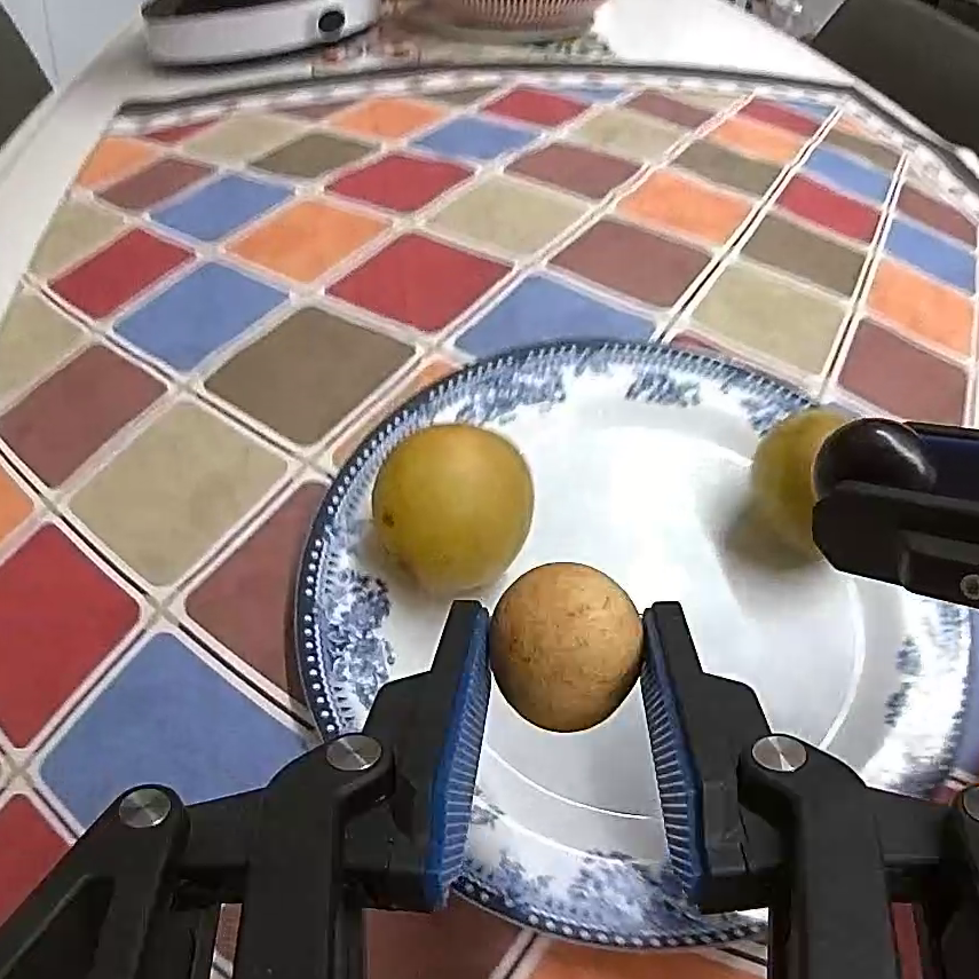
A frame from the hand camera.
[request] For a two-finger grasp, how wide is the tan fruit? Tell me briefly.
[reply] Close to 2.4 centimetres.
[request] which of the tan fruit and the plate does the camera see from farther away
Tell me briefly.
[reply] The plate is deeper.
